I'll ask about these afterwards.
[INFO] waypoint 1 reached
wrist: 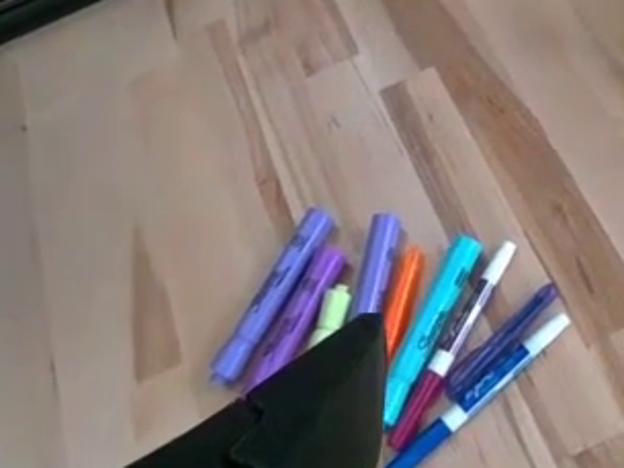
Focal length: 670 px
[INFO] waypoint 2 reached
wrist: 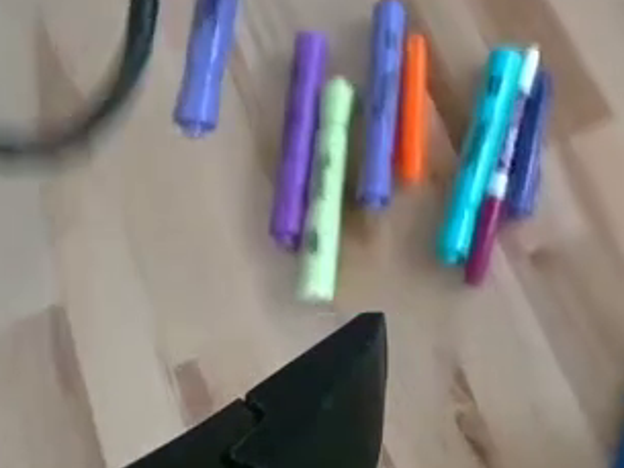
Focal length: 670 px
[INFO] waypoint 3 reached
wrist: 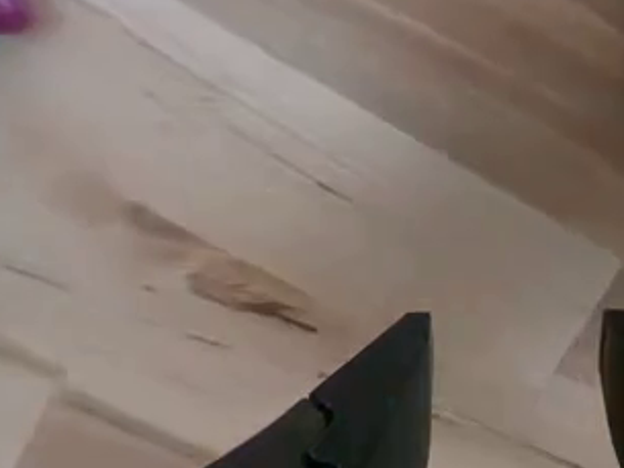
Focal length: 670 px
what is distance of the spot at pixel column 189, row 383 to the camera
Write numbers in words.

seventeen centimetres

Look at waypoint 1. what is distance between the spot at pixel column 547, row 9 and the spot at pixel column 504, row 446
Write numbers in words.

thirty-one centimetres

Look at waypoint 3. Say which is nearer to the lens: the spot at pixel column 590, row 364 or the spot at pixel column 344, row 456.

the spot at pixel column 344, row 456

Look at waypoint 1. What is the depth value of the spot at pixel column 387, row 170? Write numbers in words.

forty-five centimetres

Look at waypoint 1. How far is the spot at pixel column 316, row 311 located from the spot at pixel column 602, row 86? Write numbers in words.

twenty-four centimetres

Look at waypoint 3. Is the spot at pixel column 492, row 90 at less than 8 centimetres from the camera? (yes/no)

no

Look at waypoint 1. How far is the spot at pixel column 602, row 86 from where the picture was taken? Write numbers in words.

forty-two centimetres

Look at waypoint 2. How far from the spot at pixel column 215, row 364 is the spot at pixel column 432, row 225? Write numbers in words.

thirteen centimetres

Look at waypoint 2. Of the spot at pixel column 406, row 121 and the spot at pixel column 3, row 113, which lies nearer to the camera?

the spot at pixel column 406, row 121

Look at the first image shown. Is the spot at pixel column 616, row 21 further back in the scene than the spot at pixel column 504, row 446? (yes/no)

yes

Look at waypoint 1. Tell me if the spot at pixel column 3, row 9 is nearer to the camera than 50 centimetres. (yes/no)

no

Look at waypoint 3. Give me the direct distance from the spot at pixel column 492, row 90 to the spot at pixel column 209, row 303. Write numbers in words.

eight centimetres

